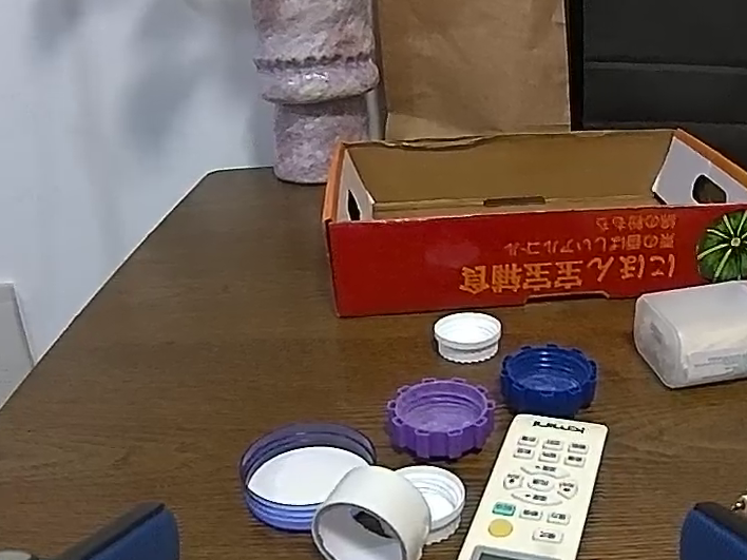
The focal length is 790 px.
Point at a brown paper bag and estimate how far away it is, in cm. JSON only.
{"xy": [474, 57], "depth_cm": 80.2}
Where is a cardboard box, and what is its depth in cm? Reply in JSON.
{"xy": [614, 214], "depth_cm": 51.2}
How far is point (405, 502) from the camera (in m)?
0.30
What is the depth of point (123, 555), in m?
0.11
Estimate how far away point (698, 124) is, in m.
0.78
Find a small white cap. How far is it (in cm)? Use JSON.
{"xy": [467, 338], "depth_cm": 47.1}
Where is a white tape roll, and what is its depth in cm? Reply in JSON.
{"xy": [374, 523], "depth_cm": 31.9}
